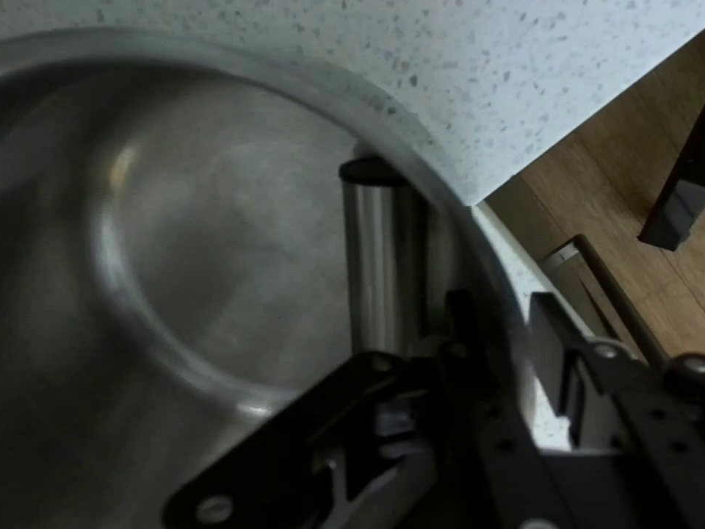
### Estimate depth: the pot at (241, 242). Reply in plain English.
235 mm, roughly.

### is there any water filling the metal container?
no, it has no water

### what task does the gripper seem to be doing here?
gripping the pot's rim

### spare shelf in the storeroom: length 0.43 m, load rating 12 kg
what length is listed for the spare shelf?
0.43 m

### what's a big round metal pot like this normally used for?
cooking or holding food

